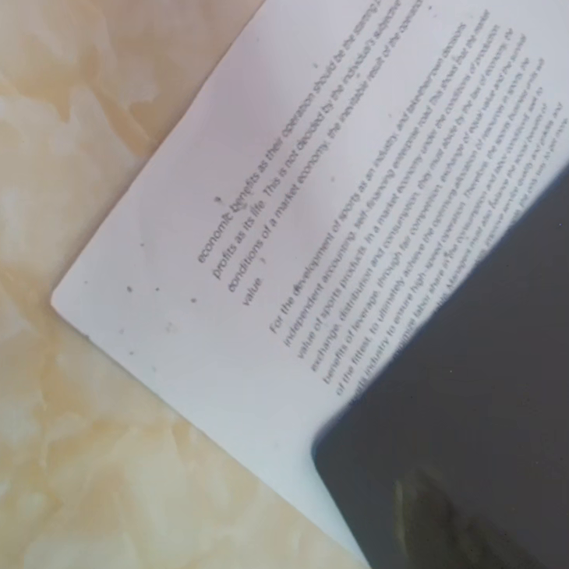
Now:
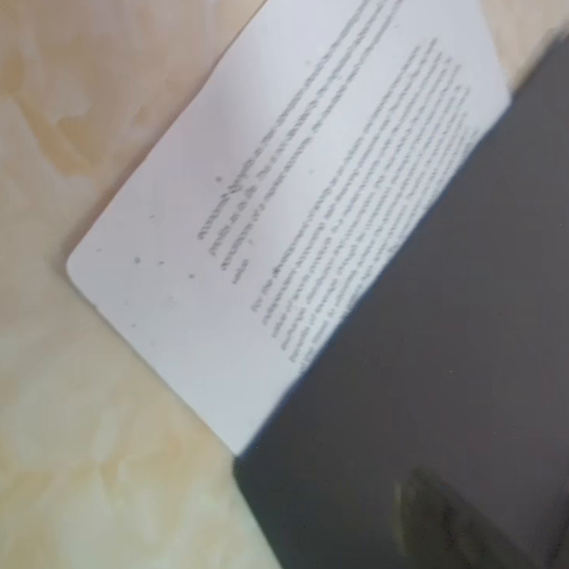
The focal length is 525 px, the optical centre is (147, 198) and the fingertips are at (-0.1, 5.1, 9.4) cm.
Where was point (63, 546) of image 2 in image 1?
[138, 495]
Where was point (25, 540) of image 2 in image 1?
[102, 483]
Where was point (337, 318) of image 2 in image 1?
[386, 335]
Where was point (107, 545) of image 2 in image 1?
[181, 502]
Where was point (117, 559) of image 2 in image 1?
[190, 518]
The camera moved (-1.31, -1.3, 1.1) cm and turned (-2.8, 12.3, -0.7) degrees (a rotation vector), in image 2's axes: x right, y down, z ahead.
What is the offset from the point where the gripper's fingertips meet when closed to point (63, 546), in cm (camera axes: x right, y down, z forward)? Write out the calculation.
Same point in image 1: (138, 495)
Lens distortion: small
With the camera's turn undone = (138, 495) rotated by (2.8, -12.3, 0.7) degrees = (21, 469)
Shift in y = 469 - 546 = -77 px
Pixels from centre = 469 - 198 = 271 px
Depth = (focal length * move down - pixels from centre * move ahead) / shift = (525 * (-1.3) - 271 * 1.1) / (-77) = (-682.5 - 298.1) / (-77) = -980.6 / (-77) = 12.7 cm
Right of the camera: about -2.0 cm
Down from the camera: about 7.9 cm
Offset = (right, down, depth) - fingertips = (-2.0, 7.9, 12.7) - (-0.1, 5.1, 9.4) = (-1.9, 2.8, 3.3) cm
Between the fingers? no
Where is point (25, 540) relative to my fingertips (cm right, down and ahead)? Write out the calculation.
Same point in image 1: (102, 483)
Lens distortion: small
With the camera's turn undone = (102, 483) rotated by (2.8, -12.3, 0.7) degrees = (-16, 461)
Shift in y = 461 - 540 = -79 px
Pixels from centre = 461 - 198 = 263 px
Depth = (focal length * move down - pixels from centre * move ahead) / shift = (525 * (-1.3) - 263 * 1.1) / (-79) = (-682.5 - 289.3) / (-79) = -971.8 / (-79) = 12.3 cm
Right of the camera: about -2.9 cm
Down from the camera: about 7.5 cm
Offset = (right, down, depth) - fingertips = (-2.9, 7.5, 12.3) - (-0.1, 5.1, 9.4) = (-2.8, 2.4, 2.9) cm
Between the fingers? no
